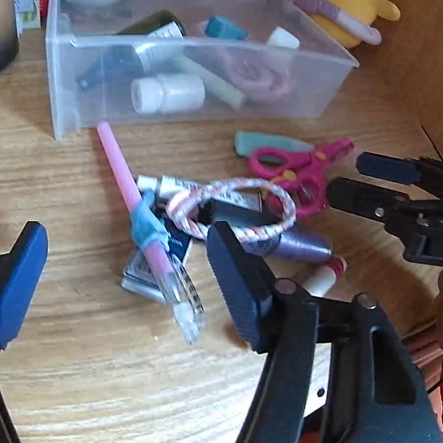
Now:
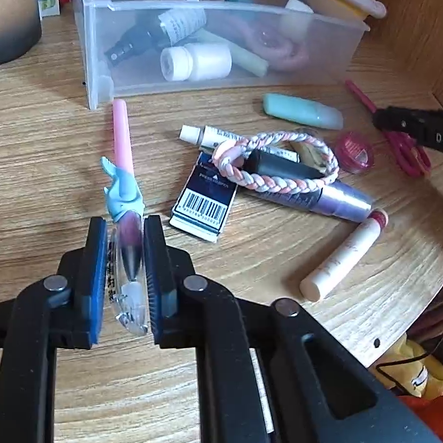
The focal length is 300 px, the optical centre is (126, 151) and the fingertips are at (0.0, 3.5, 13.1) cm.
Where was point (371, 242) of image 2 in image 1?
[326, 290]
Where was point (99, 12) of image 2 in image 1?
[62, 48]
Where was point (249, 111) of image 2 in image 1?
[219, 147]
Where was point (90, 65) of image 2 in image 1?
[54, 97]
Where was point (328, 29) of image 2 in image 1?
[313, 64]
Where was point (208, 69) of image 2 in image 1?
[178, 103]
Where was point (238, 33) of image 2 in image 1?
[217, 63]
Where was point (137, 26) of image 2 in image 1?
[107, 55]
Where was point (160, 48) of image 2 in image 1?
[131, 78]
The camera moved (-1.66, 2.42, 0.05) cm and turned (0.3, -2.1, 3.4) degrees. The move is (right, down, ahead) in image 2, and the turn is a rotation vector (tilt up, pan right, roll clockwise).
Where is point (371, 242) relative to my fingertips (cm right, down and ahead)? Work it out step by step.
Match in image 1: (326, 290)
Lens distortion: too large to triangulate
Estimated depth ≈ 12.3 cm
Right of the camera ≈ 14.2 cm
Down from the camera ≈ 5.3 cm
Offset = (right, down, depth) − fingertips = (14.2, 5.3, 12.3) − (0.0, 3.5, 13.1) = (14.2, 1.8, -0.8) cm
Would closing now pinch that exact spot? no
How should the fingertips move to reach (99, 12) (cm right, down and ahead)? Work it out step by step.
Match in image 1: (62, 48)
Lens distortion: too large to triangulate
Estimated depth ≈ 15.2 cm
Right of the camera ≈ -1.5 cm
Down from the camera ≈ -7.6 cm
Offset = (right, down, depth) − fingertips = (-1.5, -7.6, 15.2) − (0.0, 3.5, 13.1) = (-1.5, -11.1, 2.1) cm
Would closing now pinch that exact spot? no
